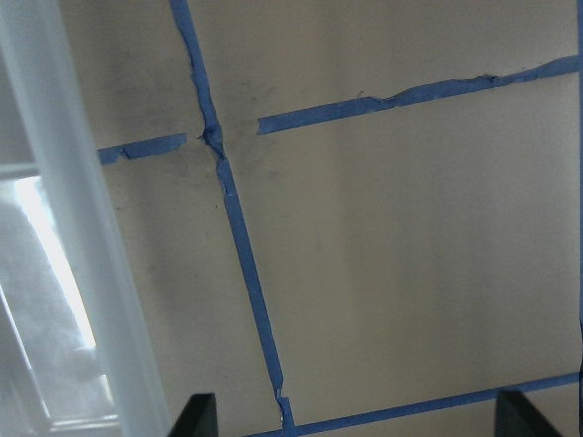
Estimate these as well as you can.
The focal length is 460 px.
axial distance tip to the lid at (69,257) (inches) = 6
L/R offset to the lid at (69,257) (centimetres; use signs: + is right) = -18
